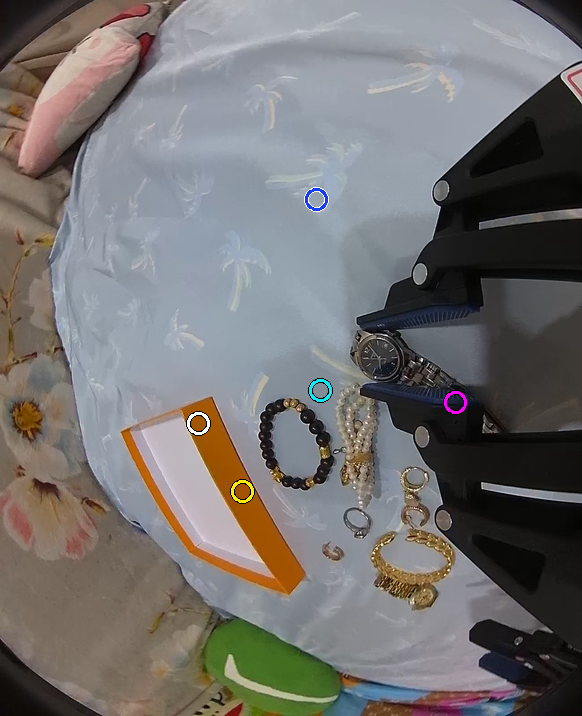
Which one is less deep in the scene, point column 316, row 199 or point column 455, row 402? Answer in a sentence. Point column 455, row 402 is closer.
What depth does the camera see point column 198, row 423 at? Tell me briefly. Somewhere near 20cm.
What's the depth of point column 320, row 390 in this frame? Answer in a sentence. It's roughly 15cm from the lens.
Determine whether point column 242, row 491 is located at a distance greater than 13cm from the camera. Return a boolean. True
